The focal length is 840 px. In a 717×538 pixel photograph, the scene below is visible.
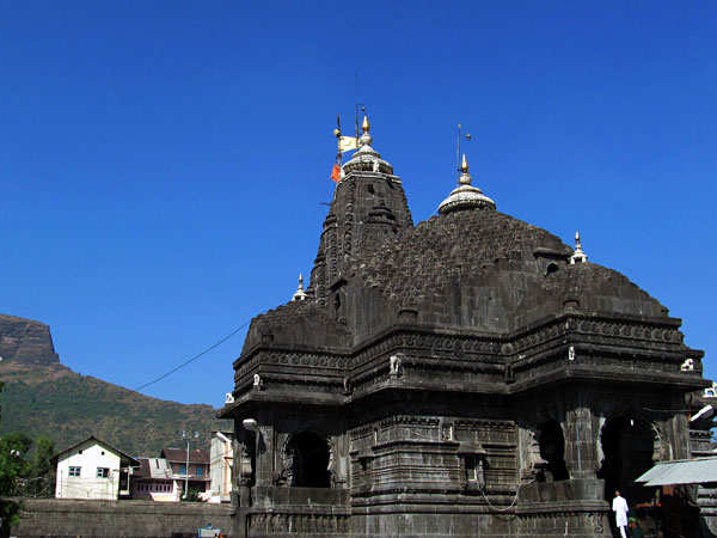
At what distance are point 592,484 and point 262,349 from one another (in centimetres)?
1088

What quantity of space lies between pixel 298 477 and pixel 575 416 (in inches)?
451

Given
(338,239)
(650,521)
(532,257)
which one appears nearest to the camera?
(650,521)

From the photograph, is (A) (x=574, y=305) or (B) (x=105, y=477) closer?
(A) (x=574, y=305)

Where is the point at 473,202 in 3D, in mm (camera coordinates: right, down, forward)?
(4405, -2533, 32207)

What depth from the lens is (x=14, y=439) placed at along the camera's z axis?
30900 millimetres

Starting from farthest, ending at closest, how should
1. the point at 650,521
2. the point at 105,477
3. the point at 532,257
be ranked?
the point at 105,477
the point at 532,257
the point at 650,521

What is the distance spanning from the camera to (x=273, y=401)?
2604 cm

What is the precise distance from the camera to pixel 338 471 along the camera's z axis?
26.8m

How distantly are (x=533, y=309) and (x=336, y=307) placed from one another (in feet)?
24.6

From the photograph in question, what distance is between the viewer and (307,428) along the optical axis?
26.8m

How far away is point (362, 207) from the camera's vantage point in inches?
1358

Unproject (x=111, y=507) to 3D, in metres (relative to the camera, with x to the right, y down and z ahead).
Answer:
(-12.83, 12.40, 43.76)

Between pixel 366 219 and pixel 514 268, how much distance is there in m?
8.82

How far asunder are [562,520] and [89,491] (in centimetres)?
4169

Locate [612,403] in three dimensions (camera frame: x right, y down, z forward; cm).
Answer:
(686, 363, 2280)

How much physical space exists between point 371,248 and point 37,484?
41.6 meters

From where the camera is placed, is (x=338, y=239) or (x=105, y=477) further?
(x=105, y=477)

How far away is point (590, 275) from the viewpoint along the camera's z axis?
80.6ft

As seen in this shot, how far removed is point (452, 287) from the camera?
85.2 ft

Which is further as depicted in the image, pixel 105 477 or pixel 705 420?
pixel 105 477

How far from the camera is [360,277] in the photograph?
28407 mm

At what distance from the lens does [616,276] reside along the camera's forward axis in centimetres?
2455
